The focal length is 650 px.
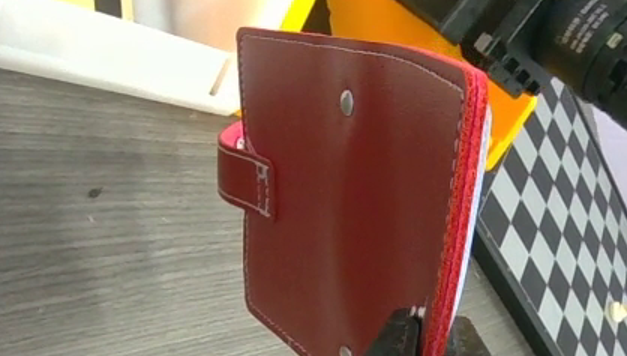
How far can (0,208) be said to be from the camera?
0.872ft

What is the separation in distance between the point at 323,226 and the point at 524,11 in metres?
0.205

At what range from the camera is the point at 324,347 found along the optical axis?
17.9 centimetres

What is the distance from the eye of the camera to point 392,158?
0.140 metres

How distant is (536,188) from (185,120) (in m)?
0.347

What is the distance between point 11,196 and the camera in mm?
270

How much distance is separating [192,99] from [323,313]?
0.505 feet

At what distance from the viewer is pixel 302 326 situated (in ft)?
0.626

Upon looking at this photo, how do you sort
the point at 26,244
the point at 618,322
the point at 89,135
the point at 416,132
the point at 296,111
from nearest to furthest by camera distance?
the point at 416,132 < the point at 296,111 < the point at 26,244 < the point at 89,135 < the point at 618,322

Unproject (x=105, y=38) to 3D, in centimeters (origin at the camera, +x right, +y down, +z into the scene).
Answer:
(-7.6, -5.1, 26.8)

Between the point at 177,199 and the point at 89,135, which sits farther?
the point at 177,199

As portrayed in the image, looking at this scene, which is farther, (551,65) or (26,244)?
(551,65)

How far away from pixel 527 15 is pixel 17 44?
0.222m

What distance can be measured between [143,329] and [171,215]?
55 millimetres

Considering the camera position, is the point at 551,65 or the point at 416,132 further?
the point at 551,65

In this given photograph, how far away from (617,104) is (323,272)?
20.4 centimetres

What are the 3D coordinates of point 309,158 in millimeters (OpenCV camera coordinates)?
(0, -5, 176)

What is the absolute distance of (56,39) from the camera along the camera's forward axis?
0.258 metres

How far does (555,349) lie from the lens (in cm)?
51.4

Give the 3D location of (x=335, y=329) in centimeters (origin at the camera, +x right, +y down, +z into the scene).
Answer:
(0.6, 4.0, 17.2)

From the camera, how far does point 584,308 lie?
574mm

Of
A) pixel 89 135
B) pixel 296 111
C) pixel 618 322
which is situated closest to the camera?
pixel 296 111

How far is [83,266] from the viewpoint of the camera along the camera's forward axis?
0.919 ft
